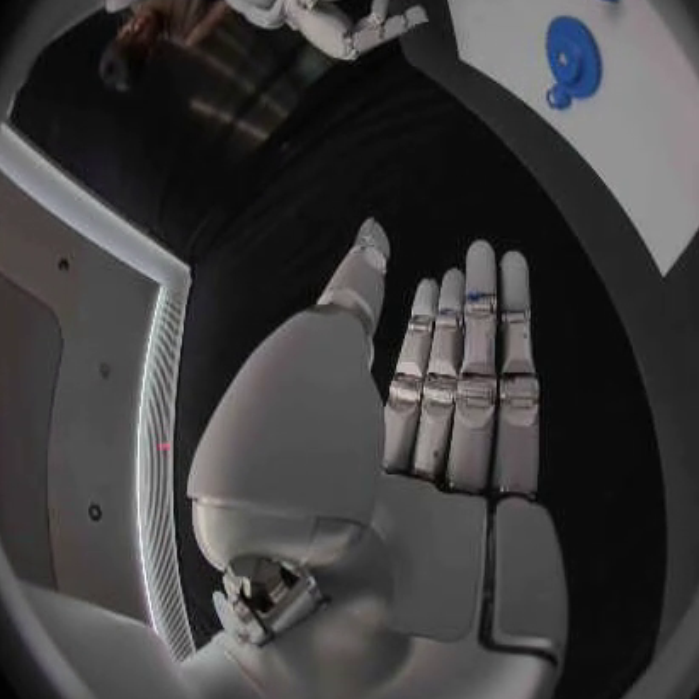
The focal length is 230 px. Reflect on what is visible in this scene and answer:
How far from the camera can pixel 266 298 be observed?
0.920m

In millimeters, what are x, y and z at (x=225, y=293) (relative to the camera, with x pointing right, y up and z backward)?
(-641, 226, -1090)

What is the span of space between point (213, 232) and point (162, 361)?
0.746 m

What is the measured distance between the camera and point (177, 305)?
1267 millimetres

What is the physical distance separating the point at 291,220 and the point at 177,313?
3.073 feet

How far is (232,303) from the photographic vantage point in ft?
3.396

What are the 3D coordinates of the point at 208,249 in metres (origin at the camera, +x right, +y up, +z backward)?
(-0.949, 0.524, -1.336)

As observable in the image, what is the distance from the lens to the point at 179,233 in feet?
4.131

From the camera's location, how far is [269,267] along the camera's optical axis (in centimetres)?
96.1

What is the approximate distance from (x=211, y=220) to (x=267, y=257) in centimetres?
72.4

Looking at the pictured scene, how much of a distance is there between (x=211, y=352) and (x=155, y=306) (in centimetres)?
57.4

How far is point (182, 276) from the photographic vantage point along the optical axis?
1.337m

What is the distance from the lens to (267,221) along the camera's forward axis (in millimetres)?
1058

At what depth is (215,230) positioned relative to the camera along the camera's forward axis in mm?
1338

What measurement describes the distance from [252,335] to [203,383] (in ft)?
1.267

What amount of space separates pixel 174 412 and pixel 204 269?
721mm

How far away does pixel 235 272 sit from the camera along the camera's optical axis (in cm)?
109.0

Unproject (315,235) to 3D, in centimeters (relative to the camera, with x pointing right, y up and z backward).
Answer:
(-13.7, 35.8, -86.8)
